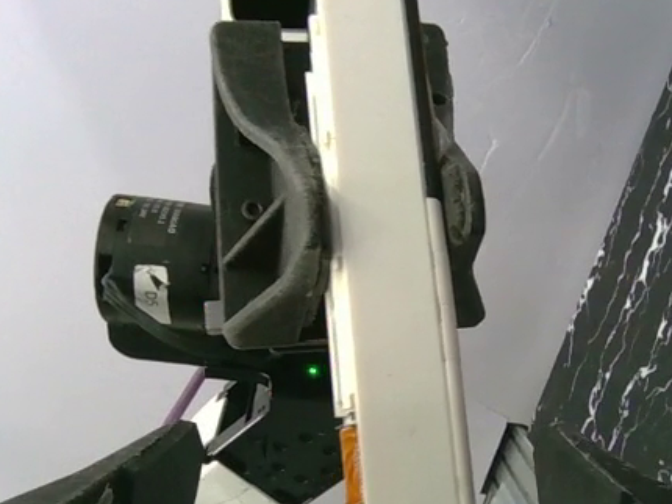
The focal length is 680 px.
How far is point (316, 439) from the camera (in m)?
0.315
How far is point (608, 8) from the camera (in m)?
0.653
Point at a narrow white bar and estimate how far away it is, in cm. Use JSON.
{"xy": [391, 295], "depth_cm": 13.0}
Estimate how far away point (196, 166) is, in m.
0.650
